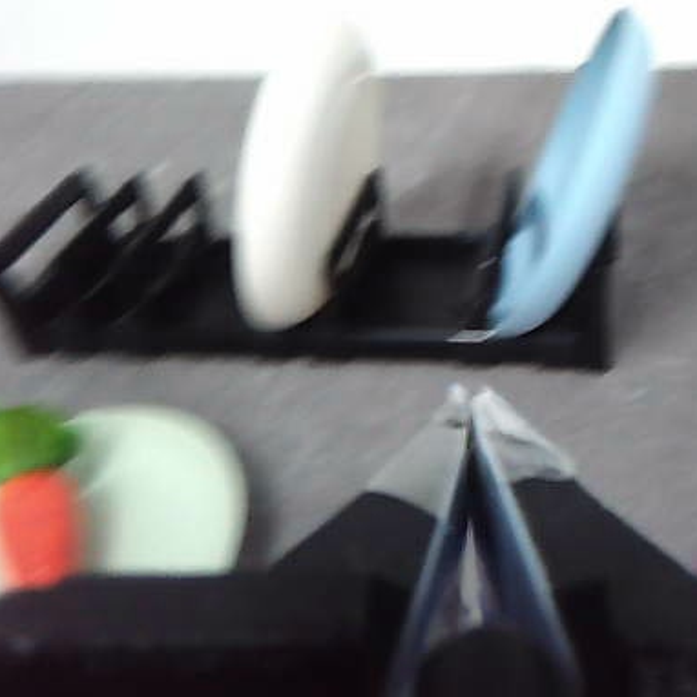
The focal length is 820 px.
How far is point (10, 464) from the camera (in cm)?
43.9
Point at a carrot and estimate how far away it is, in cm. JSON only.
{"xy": [26, 442], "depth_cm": 44.5}
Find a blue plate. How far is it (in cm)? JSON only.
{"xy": [590, 154], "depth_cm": 38.8}
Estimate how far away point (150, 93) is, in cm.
90.6
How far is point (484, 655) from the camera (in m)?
0.076
